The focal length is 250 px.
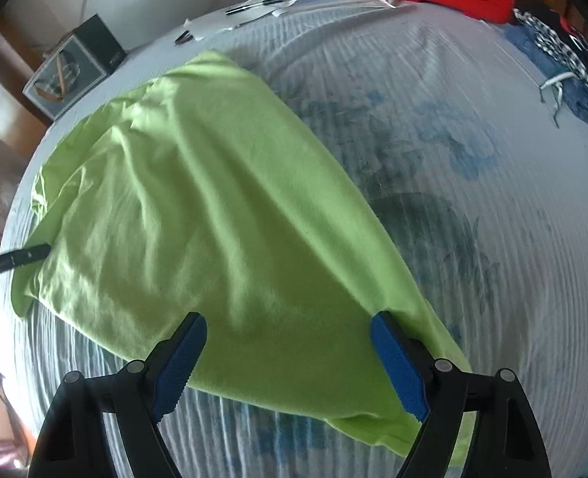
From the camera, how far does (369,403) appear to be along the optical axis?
0.10 metres

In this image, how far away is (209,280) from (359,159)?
129 millimetres

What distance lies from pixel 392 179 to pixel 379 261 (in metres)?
0.07

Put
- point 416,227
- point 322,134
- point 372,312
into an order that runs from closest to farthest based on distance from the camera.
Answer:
1. point 372,312
2. point 416,227
3. point 322,134

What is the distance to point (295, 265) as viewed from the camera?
13.5 cm

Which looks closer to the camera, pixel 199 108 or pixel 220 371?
pixel 220 371

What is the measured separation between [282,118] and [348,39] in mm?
192

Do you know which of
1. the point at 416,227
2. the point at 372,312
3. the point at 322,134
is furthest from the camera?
the point at 322,134

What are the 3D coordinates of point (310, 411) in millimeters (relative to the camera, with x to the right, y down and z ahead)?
(9, 90, 106)

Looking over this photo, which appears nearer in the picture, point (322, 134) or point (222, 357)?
point (222, 357)

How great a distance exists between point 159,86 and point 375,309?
313 millimetres

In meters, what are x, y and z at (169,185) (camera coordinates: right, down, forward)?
(-0.095, -0.042, 0.169)

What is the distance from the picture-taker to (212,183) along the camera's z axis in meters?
0.16

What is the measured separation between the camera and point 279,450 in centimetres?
11.1

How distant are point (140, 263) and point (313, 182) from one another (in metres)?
0.13

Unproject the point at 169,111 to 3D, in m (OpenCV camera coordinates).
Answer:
(-0.118, -0.122, 0.191)

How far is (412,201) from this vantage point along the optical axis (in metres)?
0.15

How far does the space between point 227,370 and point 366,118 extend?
20.2 centimetres

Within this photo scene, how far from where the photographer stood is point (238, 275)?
0.446ft

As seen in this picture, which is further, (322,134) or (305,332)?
(322,134)

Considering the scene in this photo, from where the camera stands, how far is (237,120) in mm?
167

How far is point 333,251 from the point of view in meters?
0.13

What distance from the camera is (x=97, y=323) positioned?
0.460 ft
